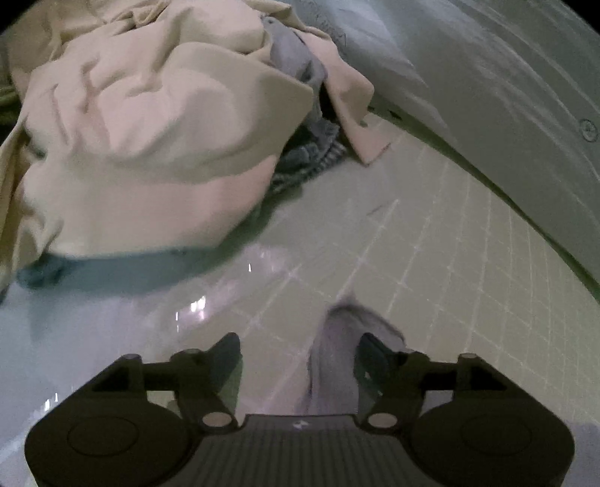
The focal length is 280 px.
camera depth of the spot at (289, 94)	17.0 cm
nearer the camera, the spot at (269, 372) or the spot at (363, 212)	the spot at (269, 372)
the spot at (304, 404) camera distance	16.1 cm
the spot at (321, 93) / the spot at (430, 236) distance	19.5 cm
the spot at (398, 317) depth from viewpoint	20.3 cm
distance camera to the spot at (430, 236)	25.6 cm
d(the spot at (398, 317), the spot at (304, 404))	9.7 cm
